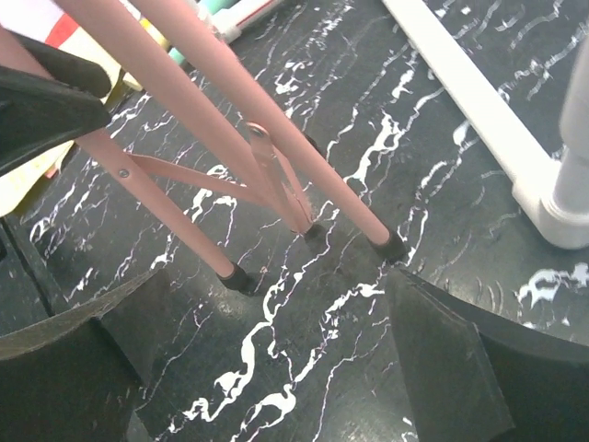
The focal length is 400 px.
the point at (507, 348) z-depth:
0.072 m
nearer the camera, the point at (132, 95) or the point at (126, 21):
the point at (126, 21)
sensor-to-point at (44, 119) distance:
0.154 m
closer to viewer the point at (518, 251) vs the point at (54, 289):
the point at (518, 251)
